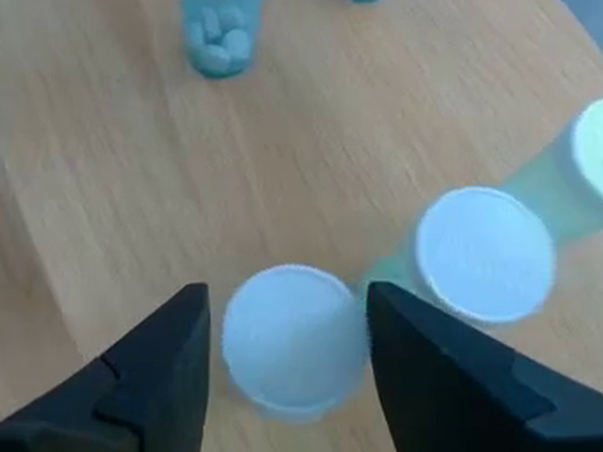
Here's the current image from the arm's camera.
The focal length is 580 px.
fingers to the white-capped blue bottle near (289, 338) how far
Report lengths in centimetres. approximately 1.2 centimetres
